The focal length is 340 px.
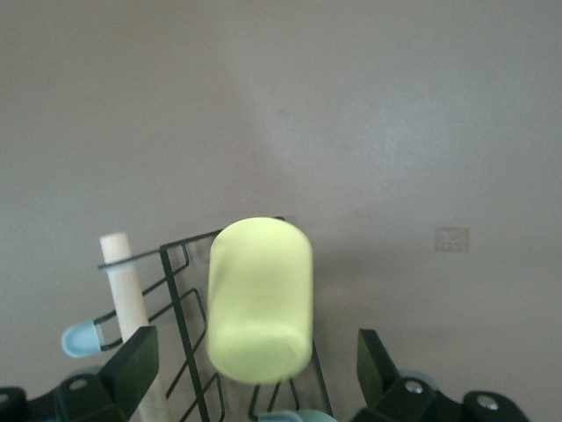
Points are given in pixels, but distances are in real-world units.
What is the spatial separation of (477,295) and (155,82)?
0.380 meters

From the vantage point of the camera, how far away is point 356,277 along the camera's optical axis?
328 millimetres

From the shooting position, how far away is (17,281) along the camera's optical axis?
0.385m

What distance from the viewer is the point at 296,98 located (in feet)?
1.087

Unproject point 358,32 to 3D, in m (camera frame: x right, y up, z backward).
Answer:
(0.072, 0.171, -0.320)

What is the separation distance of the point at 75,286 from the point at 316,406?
11.35 inches

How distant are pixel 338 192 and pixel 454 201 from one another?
10.7 cm

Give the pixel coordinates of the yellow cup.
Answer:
[261, 300]

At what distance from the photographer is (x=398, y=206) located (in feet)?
1.051

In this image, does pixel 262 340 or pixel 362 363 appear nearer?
pixel 362 363

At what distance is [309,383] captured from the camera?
1.107 ft

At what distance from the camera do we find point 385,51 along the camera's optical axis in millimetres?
317

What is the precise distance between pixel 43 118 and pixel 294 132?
0.281 meters

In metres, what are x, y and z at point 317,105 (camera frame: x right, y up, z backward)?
(0.033, 0.104, -0.328)

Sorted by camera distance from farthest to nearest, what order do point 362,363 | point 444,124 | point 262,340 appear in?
point 444,124 → point 262,340 → point 362,363

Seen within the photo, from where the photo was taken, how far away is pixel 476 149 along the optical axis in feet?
1.011

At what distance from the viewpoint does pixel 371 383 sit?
123mm

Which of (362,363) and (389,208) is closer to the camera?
(362,363)
